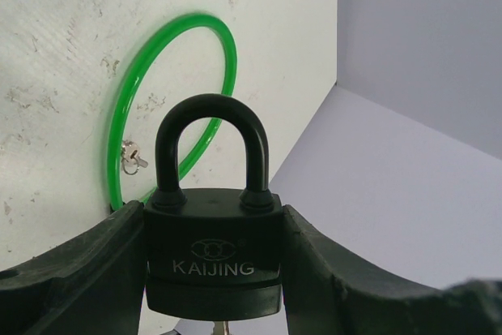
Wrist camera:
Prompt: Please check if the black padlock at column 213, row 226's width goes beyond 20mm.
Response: Yep

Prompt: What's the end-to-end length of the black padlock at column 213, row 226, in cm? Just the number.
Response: 8.7

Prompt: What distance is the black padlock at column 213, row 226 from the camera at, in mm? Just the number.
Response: 126

